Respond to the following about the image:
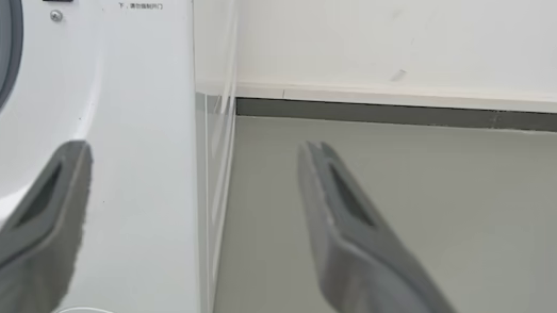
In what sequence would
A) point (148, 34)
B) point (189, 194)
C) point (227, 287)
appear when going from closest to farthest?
1. point (148, 34)
2. point (189, 194)
3. point (227, 287)

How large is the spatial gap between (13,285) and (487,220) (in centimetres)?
90.3

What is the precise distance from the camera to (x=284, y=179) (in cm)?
94.3

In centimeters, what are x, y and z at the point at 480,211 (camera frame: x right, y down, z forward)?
(31.8, 8.6, 91.1)

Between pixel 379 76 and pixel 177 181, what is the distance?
698 millimetres

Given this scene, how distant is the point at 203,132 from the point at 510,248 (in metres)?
0.598

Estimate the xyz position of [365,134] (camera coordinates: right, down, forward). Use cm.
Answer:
(16.5, -4.5, 106.5)

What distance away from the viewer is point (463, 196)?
938 millimetres

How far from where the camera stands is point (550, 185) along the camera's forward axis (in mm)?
976

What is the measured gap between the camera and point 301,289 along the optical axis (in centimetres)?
75.9

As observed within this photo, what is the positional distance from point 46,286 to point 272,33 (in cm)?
95.1

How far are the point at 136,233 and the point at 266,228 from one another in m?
0.401

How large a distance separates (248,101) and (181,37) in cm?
71.5

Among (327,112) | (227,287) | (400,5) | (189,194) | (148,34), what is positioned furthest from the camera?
(327,112)

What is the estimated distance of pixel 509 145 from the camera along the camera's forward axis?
106.1 centimetres

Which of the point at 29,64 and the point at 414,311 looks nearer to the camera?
the point at 414,311

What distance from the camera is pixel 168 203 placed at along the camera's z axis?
1.436 feet

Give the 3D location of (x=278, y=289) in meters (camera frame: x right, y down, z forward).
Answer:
(-0.003, 0.184, 0.755)

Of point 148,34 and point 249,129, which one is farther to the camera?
point 249,129

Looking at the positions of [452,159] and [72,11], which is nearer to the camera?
[72,11]

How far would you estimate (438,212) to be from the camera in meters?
0.903

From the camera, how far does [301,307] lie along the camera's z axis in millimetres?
736

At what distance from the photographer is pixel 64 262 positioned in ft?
0.281
